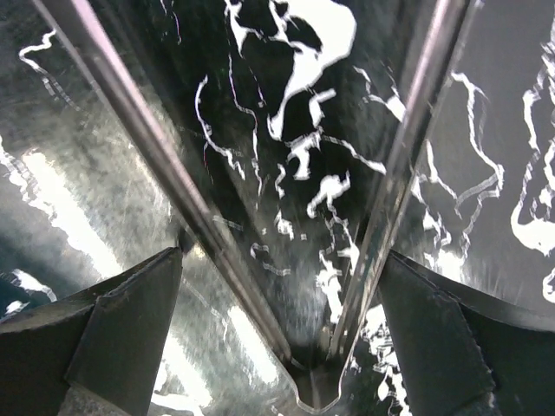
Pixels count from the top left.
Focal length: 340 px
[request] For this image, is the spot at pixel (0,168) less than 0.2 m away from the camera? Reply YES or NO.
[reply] YES.
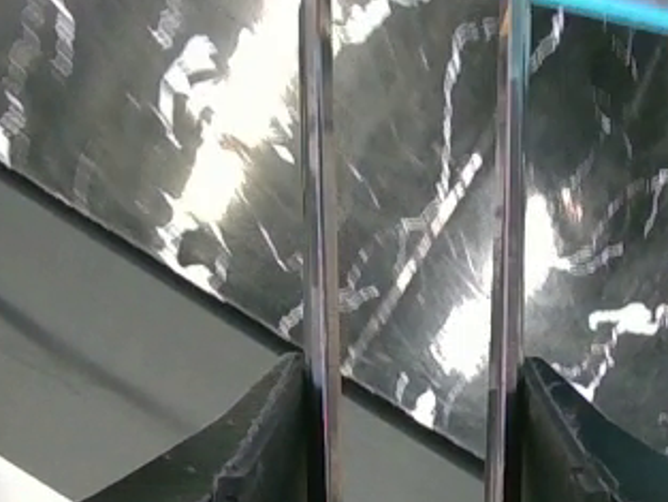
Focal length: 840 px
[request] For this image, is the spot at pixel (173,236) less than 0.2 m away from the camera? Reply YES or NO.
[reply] NO.
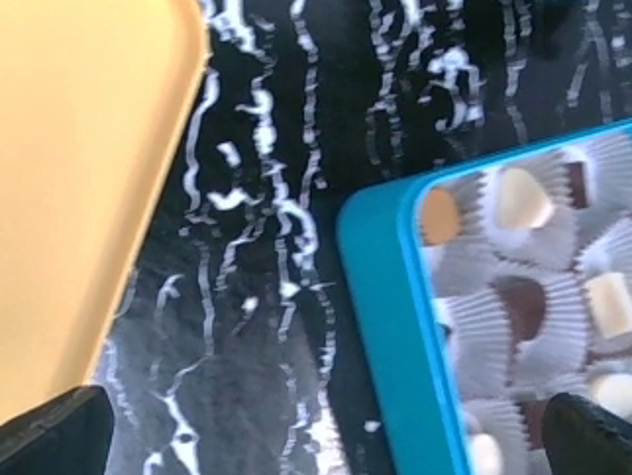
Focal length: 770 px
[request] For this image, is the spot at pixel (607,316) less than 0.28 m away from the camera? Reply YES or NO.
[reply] NO.
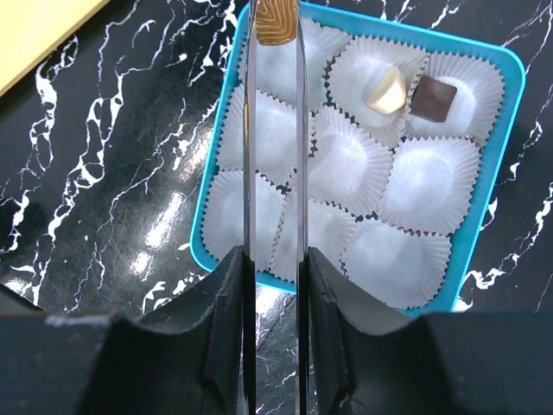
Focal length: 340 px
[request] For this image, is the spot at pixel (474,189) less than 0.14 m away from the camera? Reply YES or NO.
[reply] NO.
